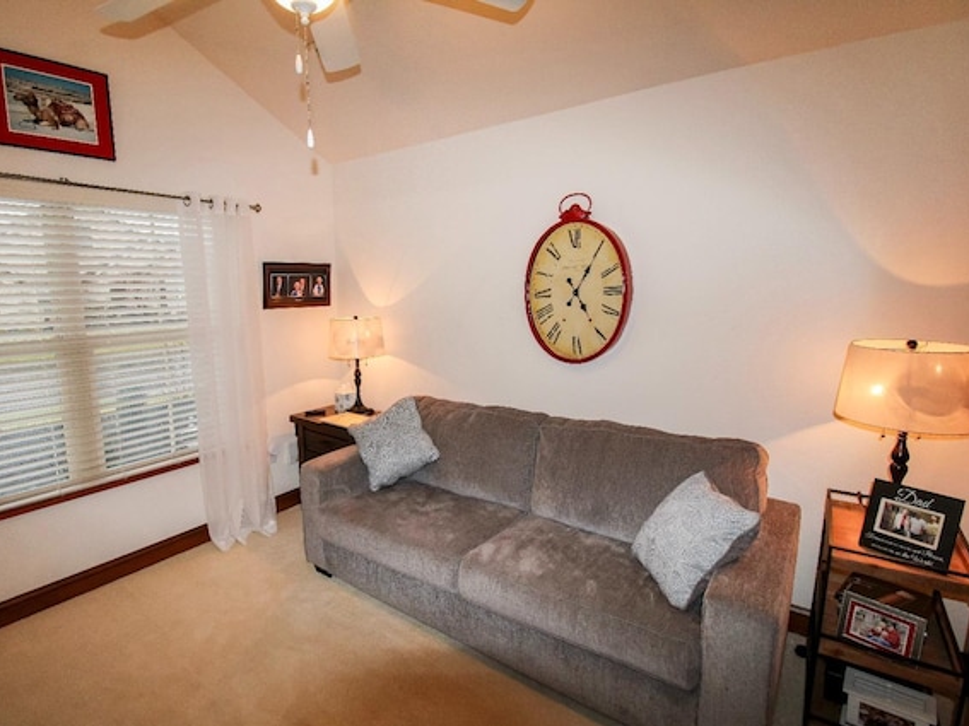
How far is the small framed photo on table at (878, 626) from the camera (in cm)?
163.5
